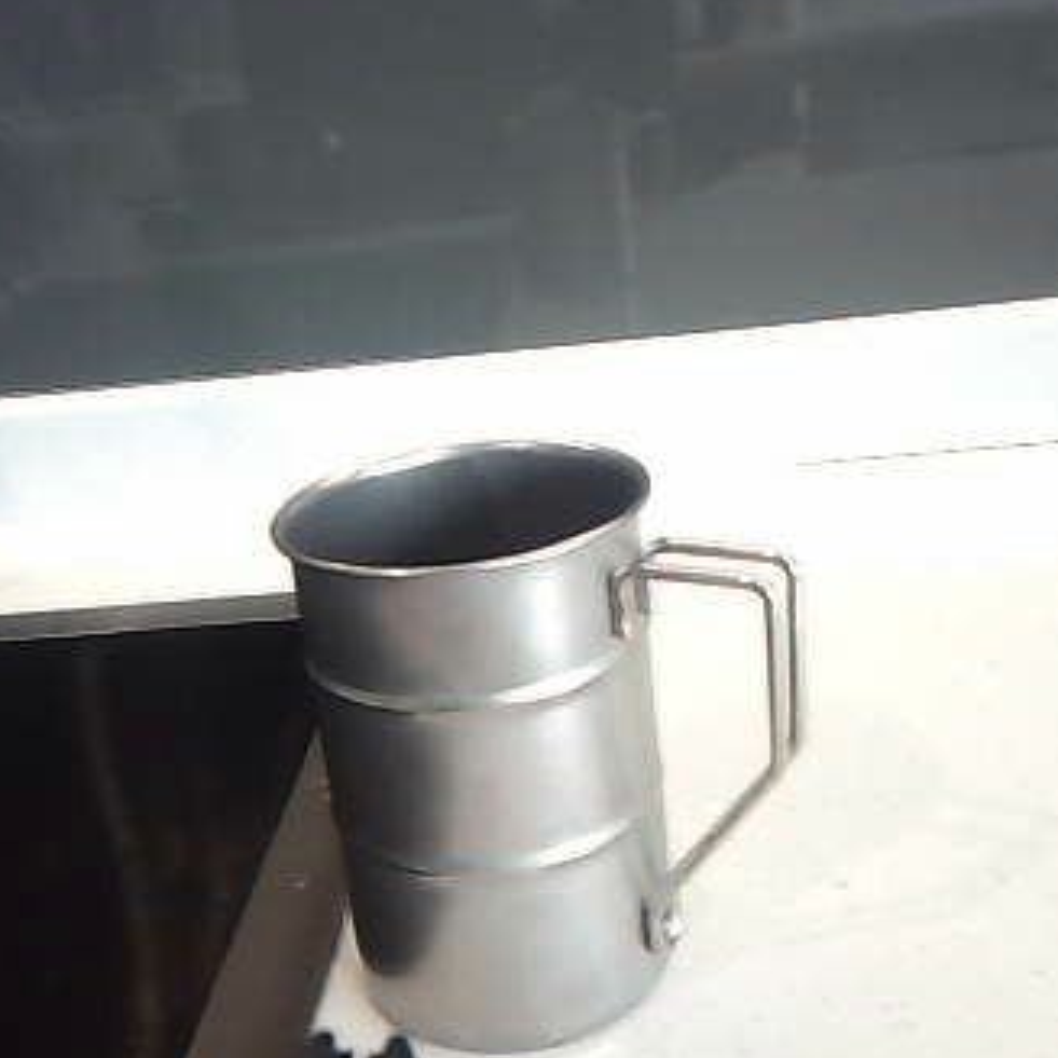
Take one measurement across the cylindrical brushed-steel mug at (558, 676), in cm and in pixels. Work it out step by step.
Physical size ≈ 11.9 cm
Edges: (510, 444), (628, 1008)
Size in the image = √((628 − 510)² + (1008 − 444)²) = 576 px
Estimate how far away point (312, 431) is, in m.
0.624
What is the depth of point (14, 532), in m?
0.639
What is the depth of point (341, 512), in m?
0.307
